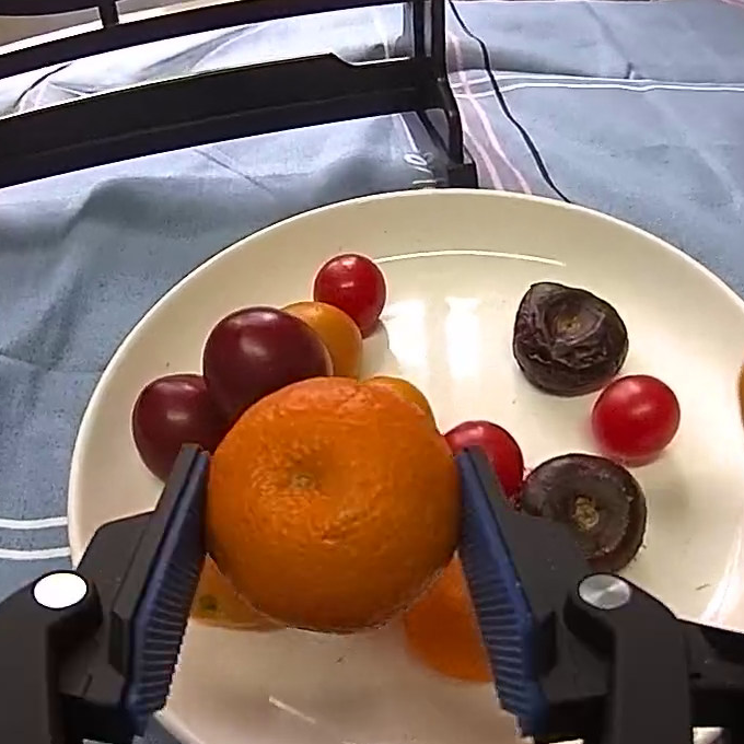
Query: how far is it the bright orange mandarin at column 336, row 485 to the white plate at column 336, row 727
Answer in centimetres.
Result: Approximately 11.3 cm.
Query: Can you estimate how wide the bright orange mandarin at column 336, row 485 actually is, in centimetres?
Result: 4.1 cm or so.
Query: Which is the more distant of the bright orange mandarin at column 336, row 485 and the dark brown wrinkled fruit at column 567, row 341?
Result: The dark brown wrinkled fruit, it's more distant.
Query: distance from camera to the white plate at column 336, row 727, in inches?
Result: About 6.4 in from the camera.
